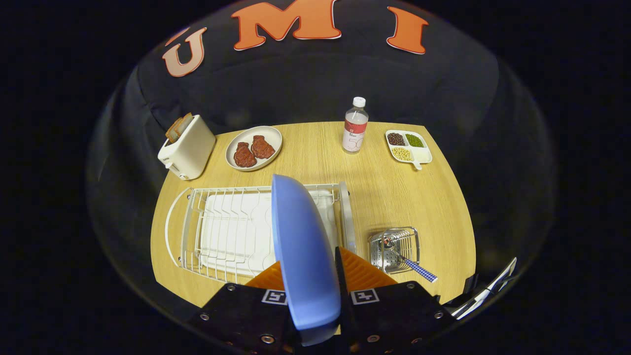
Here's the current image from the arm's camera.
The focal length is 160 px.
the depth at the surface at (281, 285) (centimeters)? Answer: 7.9 cm.
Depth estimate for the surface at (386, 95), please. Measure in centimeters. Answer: 46.8 cm.
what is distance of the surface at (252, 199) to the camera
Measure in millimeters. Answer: 378 mm.
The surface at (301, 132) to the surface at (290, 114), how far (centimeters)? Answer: 13.7 cm.
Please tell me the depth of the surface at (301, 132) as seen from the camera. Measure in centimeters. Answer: 51.9 cm.
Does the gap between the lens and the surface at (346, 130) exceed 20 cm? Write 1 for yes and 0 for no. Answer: 1
